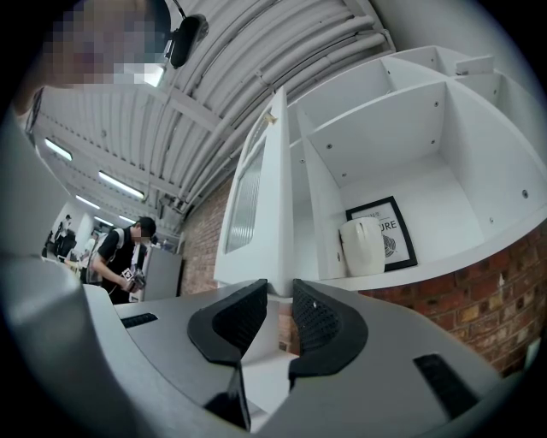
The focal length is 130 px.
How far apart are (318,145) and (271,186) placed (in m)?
0.237

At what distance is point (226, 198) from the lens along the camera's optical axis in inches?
53.42

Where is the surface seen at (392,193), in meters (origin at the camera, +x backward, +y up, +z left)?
(-0.304, 0.068, -0.333)

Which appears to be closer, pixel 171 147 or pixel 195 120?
pixel 195 120

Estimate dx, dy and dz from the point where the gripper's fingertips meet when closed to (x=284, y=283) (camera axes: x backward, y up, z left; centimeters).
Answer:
(0.0, -0.6, -1.1)

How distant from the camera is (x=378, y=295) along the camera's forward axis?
28.6cm

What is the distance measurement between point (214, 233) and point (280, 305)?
102.3 cm

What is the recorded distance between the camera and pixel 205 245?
4.313 ft

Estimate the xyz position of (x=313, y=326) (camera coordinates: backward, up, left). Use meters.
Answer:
(-0.070, -0.074, -0.023)

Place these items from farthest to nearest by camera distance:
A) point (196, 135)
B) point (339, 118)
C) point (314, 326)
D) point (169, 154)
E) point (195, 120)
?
1. point (169, 154)
2. point (196, 135)
3. point (195, 120)
4. point (339, 118)
5. point (314, 326)

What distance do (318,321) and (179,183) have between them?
316.3 centimetres

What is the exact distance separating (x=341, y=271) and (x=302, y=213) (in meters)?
0.316

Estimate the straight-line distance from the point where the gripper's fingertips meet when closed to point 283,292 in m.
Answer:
0.018

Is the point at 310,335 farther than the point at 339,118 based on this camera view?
No

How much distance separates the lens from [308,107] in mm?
436

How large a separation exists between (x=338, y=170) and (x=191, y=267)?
1.899 meters

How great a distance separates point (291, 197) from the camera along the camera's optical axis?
14.3cm

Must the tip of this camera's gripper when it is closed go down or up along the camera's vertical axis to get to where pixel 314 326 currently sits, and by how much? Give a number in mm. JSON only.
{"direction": "down", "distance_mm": 19}

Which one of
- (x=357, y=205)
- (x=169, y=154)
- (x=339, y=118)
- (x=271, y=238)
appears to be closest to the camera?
(x=271, y=238)

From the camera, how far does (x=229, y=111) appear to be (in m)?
0.924

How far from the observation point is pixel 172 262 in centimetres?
159.0

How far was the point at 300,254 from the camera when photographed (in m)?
0.437

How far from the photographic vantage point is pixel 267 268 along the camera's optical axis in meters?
0.119

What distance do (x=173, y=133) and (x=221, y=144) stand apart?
2.575ft

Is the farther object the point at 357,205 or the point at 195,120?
the point at 195,120

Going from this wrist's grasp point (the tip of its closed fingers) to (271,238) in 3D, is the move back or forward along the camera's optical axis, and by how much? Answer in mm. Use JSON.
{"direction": "forward", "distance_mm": 20}

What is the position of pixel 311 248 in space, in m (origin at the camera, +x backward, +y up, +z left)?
(-0.419, -0.107, -0.109)
